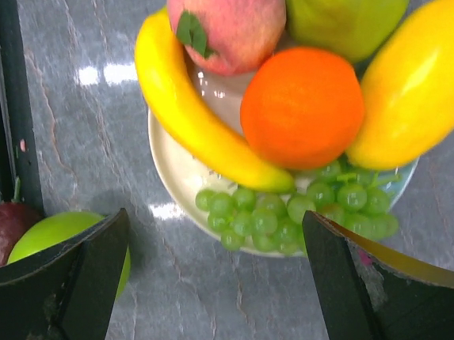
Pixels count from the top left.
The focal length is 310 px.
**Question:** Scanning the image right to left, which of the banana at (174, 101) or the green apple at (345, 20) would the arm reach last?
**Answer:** the banana

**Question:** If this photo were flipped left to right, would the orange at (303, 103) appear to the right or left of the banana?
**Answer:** left

